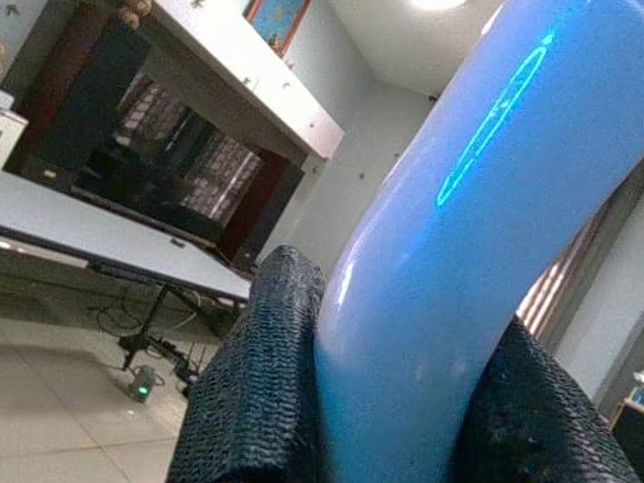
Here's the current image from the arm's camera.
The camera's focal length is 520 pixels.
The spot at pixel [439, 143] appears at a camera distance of 6.9 cm.
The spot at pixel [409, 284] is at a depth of 6.3 cm.
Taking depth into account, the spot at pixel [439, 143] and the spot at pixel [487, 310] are 2.3 cm apart.
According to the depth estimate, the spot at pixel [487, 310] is 6.4 cm from the camera.
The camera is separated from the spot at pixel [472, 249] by 6.3 cm.
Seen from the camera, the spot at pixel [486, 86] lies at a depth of 6.8 cm.
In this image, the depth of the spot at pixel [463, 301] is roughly 6.3 cm.
